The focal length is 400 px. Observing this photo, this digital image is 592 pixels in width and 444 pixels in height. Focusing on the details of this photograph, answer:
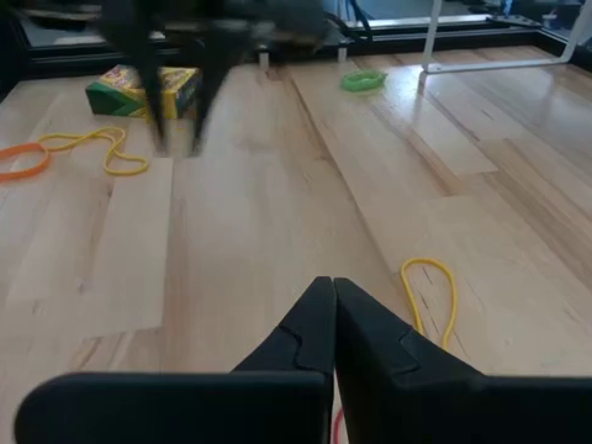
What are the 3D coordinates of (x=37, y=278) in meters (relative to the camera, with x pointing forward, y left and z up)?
(0.248, 0.161, -0.035)

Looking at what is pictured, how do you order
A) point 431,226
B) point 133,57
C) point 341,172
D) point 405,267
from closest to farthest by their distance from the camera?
point 133,57
point 405,267
point 431,226
point 341,172

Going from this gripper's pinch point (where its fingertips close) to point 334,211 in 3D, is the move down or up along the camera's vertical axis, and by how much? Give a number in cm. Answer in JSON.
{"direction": "up", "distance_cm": 2.7}

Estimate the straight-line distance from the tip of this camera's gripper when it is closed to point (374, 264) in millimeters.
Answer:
151

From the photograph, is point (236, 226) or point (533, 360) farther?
point (236, 226)

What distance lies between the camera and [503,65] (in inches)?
20.97

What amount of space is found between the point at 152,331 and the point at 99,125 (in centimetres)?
27.5

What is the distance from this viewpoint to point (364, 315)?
0.079 meters

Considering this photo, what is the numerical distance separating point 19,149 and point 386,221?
33.6cm

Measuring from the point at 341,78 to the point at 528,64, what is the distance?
0.264m

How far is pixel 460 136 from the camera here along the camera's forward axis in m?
0.386

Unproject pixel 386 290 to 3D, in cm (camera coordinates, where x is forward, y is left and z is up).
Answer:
(23.8, -5.4, -4.1)

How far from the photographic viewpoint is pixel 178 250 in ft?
0.872

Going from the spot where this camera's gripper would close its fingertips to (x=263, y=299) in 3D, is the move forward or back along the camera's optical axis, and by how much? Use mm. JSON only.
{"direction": "forward", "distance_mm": 125}

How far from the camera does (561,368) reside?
0.198 meters

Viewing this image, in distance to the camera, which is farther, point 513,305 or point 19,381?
point 513,305

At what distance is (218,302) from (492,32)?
599mm

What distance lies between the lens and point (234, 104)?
0.442 meters

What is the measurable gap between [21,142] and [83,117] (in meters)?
0.064

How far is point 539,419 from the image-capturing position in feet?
0.112

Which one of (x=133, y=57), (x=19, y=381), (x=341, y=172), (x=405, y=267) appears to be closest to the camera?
(x=19, y=381)

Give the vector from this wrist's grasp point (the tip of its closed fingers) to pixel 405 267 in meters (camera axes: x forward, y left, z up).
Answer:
(0.143, -0.057, -0.009)

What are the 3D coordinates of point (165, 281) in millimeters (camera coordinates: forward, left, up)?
(245, 80, -37)

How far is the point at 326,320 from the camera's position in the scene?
3.05 inches

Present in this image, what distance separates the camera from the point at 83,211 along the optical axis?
298 millimetres

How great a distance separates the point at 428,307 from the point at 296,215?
0.374ft

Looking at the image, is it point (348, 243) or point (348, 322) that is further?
point (348, 243)
